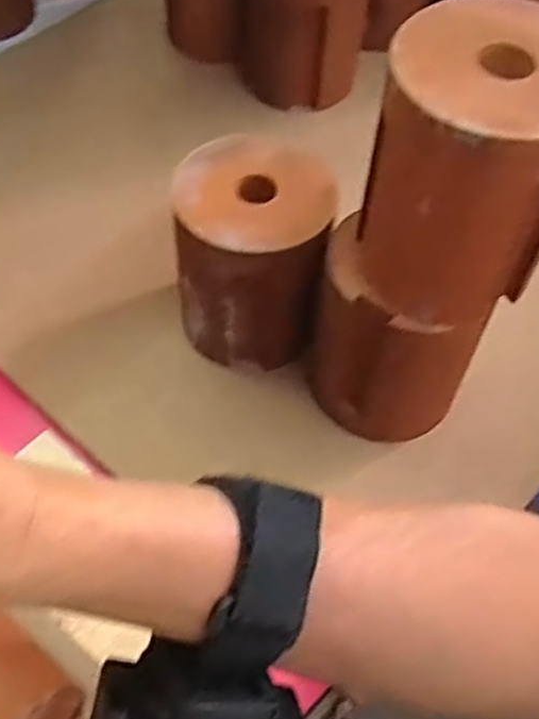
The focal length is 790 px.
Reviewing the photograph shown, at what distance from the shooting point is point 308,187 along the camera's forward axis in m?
0.39

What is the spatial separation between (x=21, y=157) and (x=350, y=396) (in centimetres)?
30.8

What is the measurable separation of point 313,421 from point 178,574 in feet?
0.71

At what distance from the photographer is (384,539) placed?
24.9 cm

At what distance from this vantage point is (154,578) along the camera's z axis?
0.22 meters

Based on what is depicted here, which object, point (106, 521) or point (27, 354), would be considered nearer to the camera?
point (106, 521)

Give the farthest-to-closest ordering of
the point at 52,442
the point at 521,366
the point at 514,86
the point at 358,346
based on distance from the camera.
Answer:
the point at 521,366
the point at 52,442
the point at 358,346
the point at 514,86

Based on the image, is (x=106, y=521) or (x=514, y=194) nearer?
(x=106, y=521)

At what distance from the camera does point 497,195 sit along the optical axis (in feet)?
0.94

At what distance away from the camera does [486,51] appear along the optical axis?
284 mm

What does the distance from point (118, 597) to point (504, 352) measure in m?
0.60

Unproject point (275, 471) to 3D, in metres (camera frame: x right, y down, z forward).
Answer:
(0.003, 0.060, 0.418)

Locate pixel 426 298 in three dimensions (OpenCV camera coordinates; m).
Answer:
(0.066, -0.025, 0.339)

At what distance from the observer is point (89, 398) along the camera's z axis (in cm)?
42.6

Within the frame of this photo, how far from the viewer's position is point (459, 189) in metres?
0.29

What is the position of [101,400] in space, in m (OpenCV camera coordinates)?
(-0.091, 0.023, 0.426)

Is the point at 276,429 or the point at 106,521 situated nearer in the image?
the point at 106,521

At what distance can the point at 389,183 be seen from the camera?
1.022 ft

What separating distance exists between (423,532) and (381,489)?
0.17 meters

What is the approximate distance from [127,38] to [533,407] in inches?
18.84

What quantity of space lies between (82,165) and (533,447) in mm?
496

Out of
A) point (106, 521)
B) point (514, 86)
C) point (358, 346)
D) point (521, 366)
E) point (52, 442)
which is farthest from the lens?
point (521, 366)

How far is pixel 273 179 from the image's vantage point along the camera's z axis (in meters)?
0.39
